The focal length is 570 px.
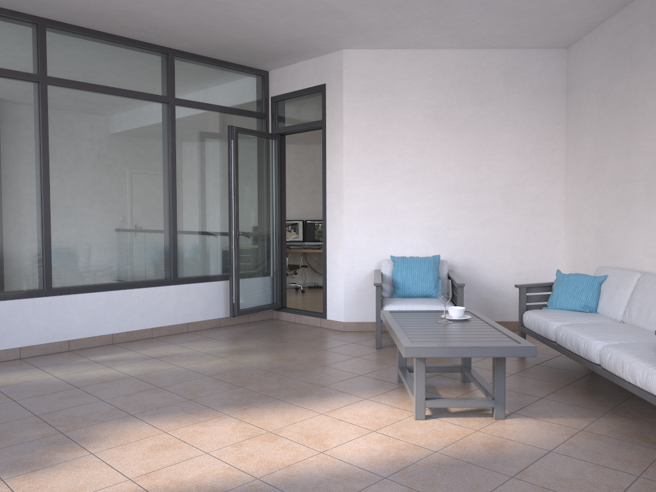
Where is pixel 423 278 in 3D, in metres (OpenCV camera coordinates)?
(0.91, 0.31, 5.39)

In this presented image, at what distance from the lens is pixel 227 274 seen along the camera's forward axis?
20.7ft

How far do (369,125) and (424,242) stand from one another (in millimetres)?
1328

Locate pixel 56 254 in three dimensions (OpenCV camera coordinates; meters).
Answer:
(-2.40, 0.08, 5.02)

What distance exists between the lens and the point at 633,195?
4.57 meters

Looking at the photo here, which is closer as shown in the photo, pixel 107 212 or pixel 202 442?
pixel 202 442

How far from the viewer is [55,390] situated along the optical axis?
12.7 ft

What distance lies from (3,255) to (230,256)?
6.91 feet

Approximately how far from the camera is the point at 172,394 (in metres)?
3.77

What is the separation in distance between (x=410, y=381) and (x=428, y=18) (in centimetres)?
313

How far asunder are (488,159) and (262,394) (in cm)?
349

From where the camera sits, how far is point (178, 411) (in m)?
3.43

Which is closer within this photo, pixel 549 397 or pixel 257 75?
pixel 549 397

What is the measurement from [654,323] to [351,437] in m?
2.20

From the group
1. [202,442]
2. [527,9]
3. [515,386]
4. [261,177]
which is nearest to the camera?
[202,442]

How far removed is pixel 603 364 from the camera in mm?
3397

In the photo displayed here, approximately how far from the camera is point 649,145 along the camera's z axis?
433 centimetres

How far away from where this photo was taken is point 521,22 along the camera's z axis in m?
5.03

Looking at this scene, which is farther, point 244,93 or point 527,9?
point 244,93

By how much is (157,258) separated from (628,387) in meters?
4.29

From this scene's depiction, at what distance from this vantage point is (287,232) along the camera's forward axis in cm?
1056

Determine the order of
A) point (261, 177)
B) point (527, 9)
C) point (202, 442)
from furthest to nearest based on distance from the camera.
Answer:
point (261, 177) → point (527, 9) → point (202, 442)

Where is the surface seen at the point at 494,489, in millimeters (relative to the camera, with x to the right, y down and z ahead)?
(705, 1034, 2409)
